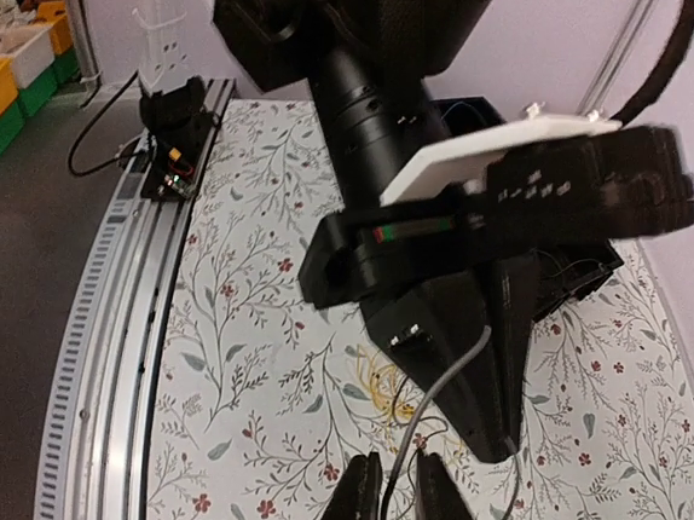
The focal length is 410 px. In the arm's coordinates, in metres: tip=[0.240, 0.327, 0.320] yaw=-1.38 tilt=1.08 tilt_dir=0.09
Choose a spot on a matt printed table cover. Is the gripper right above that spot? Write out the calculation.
Matt printed table cover: pixel (278, 391)
Going straight down, the gripper lands at: (334, 504)
Offset right in the image ≈ -0.062 m
Offset up in the image ≈ 0.113 m
Image right, in the arm's axes = (cos(yaw), sin(yaw)) = (cos(-1.38), sin(-1.38)) = (0.190, -0.982)
Image up, in the arm's axes = (-sin(yaw), cos(yaw)) = (0.982, 0.190)
Move = offset right × image right + offset up × image up = -0.062 × (0.190, -0.982) + 0.113 × (0.982, 0.190) = (0.099, 0.082) m
New position = tip + move = (0.240, 0.327) + (0.099, 0.082) = (0.339, 0.409) m
Distance to move = √(0.099² + 0.082²) = 0.129 m
Lined up (within 0.02 m)? 0.129 ≥ 0.02, so no
